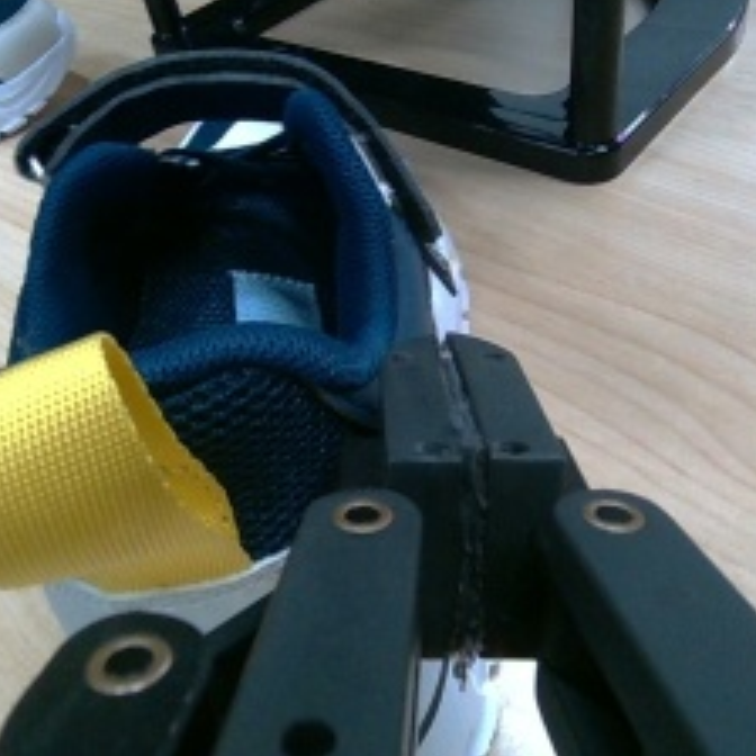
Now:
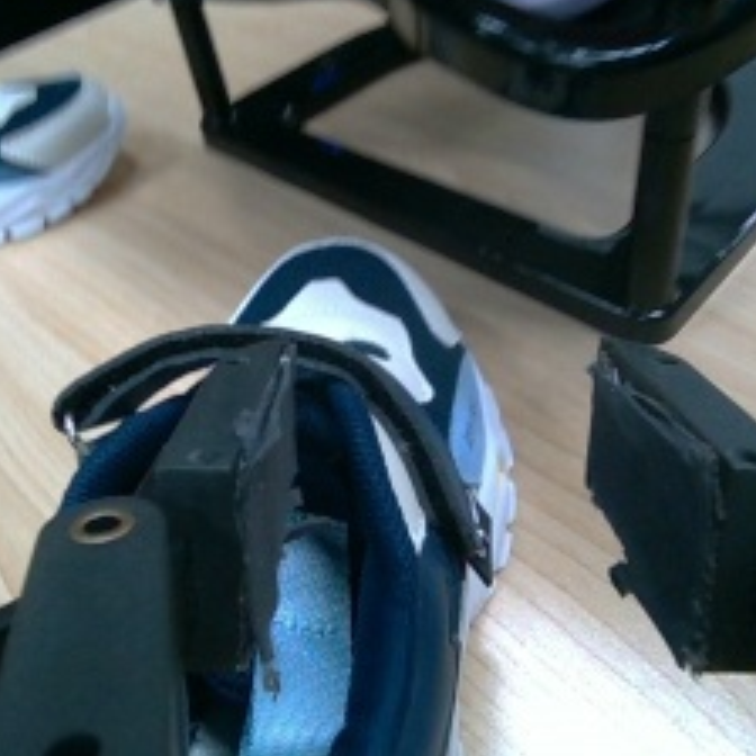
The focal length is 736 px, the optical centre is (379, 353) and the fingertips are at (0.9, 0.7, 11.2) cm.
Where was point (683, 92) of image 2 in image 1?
out of view
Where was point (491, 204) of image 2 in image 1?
[441, 77]
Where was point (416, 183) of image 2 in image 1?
[368, 67]
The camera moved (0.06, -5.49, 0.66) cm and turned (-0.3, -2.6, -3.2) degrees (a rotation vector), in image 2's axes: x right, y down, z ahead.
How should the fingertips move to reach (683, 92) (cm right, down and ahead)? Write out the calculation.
Same point in image 1: out of view, so can't triangulate
Depth by eye ≈ 18.9 cm
Right of the camera = (x - centre x) · depth / focal length = (683 - 379) · 18.9 / 736 = 7.8 cm
Down from the camera = (y - centre y) · depth / focal length = (92 - 353) · 18.9 / 736 = -6.7 cm
From the fingertips = (right, down, depth) - fingertips = (7.8, -6.7, 18.9) - (0.9, 0.7, 11.2) = (6.9, -7.4, 7.7) cm
Would closing now pinch that exact spot? no
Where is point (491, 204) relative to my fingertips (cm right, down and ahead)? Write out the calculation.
Same point in image 1: (441, 77)
Lens distortion: small
Corrected for the turn = (441, 77) rotated by (0.3, 2.6, 3.2) degrees = (490, 76)
Shift in y = 76 - 204 = -128 px
Pixels from centre = 76 - 353 = -277 px
Depth = (focal length · move down - pixels from centre · move ahead) / shift = (736 · (-5.49) - (-277) · 0.66) / (-128) = (-4040.64 - (-182.82)) / (-128) = -3857.82 / (-128) = 30.1 cm
Right of the camera = (x - centre x) · depth / focal length = (491 - 379) · 30.1 / 736 = 4.6 cm
Down from the camera = (y - centre y) · depth / focal length = (204 - 353) · 30.1 / 736 = -6.1 cm
From the fingertips = (right, down, depth) - fingertips = (4.6, -6.1, 30.1) - (0.9, 0.7, 11.2) = (3.7, -6.8, 18.9) cm
Would closing now pinch that exact spot? no
